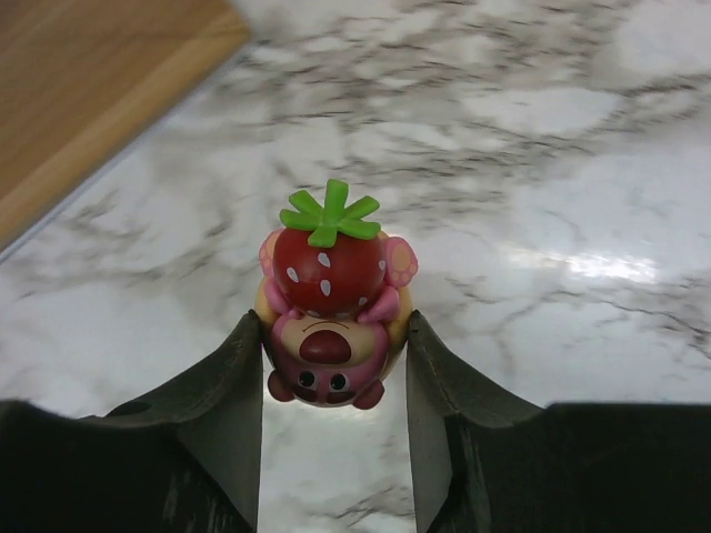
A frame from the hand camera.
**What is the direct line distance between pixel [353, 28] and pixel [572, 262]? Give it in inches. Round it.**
7 inches.

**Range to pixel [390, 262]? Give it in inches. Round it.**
5 inches.

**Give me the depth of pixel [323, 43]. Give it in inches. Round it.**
10 inches.

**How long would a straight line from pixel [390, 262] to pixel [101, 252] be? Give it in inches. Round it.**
9 inches.

